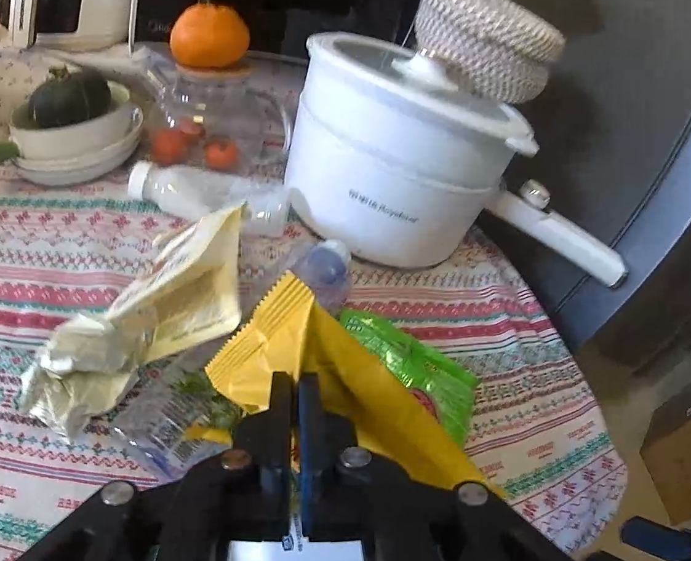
### If you stretched a string from the point at <205, 277> straight to the point at <69, 331>, how long would it be?
8.7 cm.

### nearer the camera? the point at <103, 283> or the point at <69, 331>
The point at <69, 331>.

### Which of these two is further from the camera: the point at <599, 197>, the point at <465, 398>?
The point at <599, 197>.

### Let me check the distance from the point at <66, 247> to the point at <465, 398>.
36.8 cm.

### I'd like the distance from the camera to the point at <584, 216>.
46.1 cm.

### Find out if the point at <205, 277> is farther than 8.5 cm from the camera
Answer yes or no.
Yes.

### Looking at this photo, what's the depth of the point at <66, 247>?
27.0 cm.

